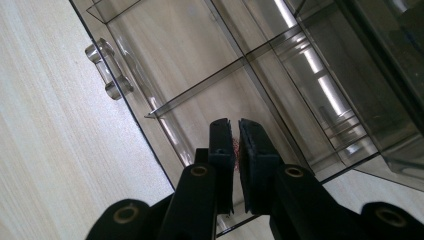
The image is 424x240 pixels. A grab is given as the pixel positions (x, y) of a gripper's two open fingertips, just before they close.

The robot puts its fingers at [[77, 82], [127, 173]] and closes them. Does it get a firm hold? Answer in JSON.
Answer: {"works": false, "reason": "misses"}

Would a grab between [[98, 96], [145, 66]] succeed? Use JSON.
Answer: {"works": true}

